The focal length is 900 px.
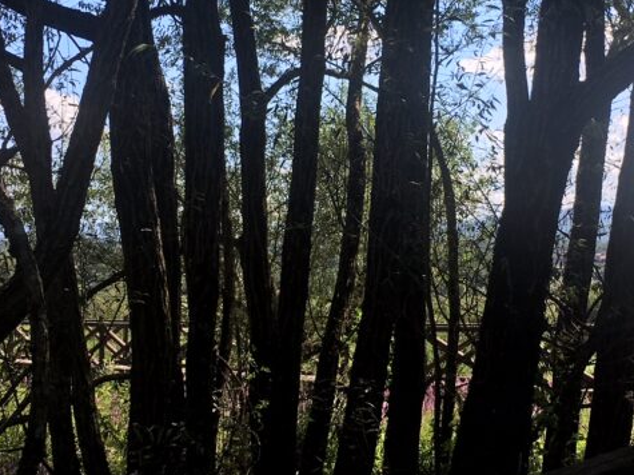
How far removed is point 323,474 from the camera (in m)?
4.59

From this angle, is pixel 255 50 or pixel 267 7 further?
pixel 267 7

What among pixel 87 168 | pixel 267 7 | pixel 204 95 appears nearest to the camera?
pixel 87 168

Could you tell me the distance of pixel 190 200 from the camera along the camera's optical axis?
169 inches

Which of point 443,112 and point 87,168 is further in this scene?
point 443,112

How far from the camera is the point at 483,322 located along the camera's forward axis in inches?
136

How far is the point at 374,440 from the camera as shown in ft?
14.0

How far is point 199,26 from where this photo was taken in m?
4.25

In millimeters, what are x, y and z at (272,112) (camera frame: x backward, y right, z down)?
(-4727, -226, -655)

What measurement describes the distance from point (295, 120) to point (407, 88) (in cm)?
72

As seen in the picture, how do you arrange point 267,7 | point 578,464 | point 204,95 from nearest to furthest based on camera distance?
1. point 578,464
2. point 204,95
3. point 267,7

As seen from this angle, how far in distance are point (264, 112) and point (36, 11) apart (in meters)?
1.14

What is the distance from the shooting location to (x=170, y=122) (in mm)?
4550

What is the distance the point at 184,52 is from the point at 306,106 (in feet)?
2.06

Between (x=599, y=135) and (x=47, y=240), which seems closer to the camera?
(x=47, y=240)

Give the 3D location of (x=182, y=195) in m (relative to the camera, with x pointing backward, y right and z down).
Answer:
(-5.15, -0.75, -0.24)

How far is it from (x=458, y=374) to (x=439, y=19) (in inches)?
82.3

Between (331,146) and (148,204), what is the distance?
1285 mm

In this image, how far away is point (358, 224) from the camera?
15.2ft

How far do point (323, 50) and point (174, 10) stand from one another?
84 centimetres

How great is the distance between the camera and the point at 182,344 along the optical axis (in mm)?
4956

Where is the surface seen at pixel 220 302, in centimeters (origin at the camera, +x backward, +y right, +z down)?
(-529, -54, 36)

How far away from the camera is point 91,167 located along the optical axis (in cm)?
329
